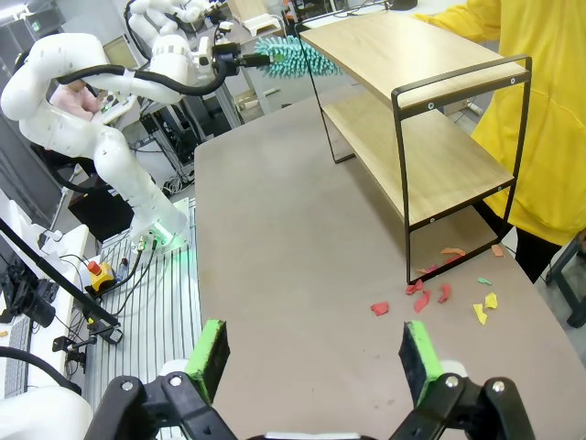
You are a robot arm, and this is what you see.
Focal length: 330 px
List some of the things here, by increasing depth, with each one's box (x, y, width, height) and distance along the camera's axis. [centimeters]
- wooden two-tier shelf: [298, 11, 233, 272], 35.9 cm
- yellow paper scrap: [473, 303, 14, 21], 46.5 cm
- yellow paper scrap: [485, 292, 13, 17], 47.6 cm
- red paper scrap: [438, 283, 14, 20], 51.8 cm
- red paper scrap: [414, 290, 17, 24], 52.3 cm
- red paper scrap: [406, 280, 17, 15], 54.0 cm
- red paper scrap: [371, 302, 18, 14], 54.0 cm
- red emergency stop button: [88, 261, 14, 15], 95.6 cm

